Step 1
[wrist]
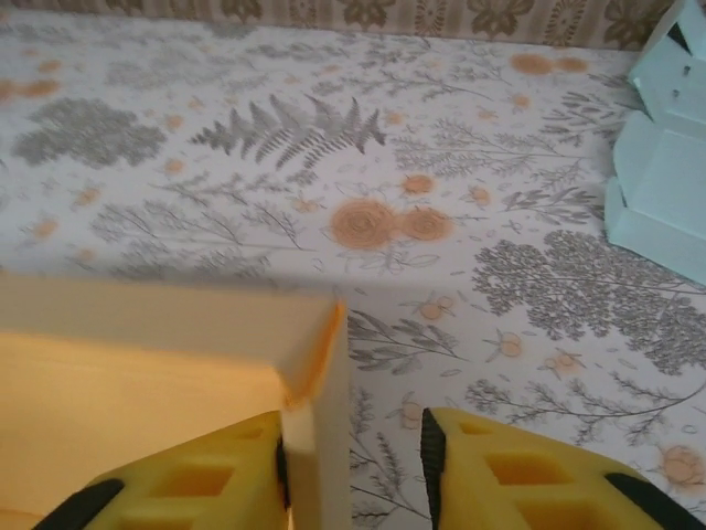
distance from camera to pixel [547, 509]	57 mm
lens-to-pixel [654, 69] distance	382 mm
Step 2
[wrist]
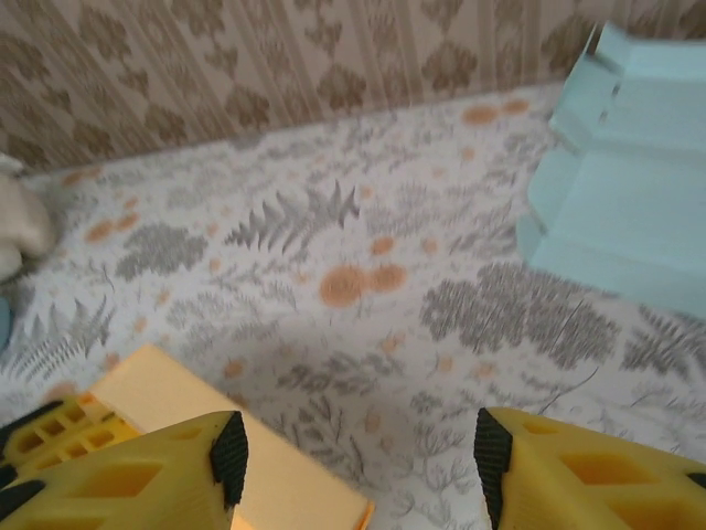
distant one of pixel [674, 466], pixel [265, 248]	pixel [265, 248]
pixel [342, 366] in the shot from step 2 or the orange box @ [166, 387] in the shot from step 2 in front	the orange box @ [166, 387] in the shot from step 2
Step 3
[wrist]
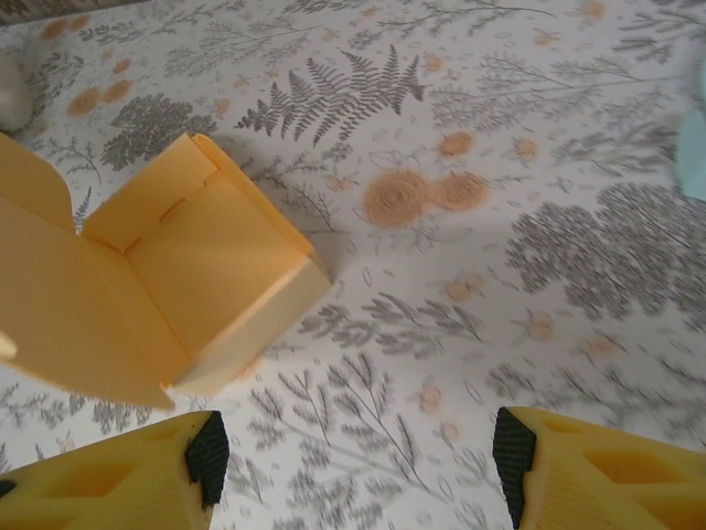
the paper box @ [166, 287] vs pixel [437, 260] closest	pixel [437, 260]
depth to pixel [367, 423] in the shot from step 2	314 mm
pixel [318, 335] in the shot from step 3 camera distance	259 mm
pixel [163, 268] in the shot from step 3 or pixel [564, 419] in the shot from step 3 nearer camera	pixel [564, 419] in the shot from step 3
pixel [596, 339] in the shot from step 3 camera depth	216 mm
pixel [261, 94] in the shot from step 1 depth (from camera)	383 mm
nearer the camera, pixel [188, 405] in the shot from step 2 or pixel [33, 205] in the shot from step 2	pixel [188, 405] in the shot from step 2
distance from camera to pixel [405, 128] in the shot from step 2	521 mm
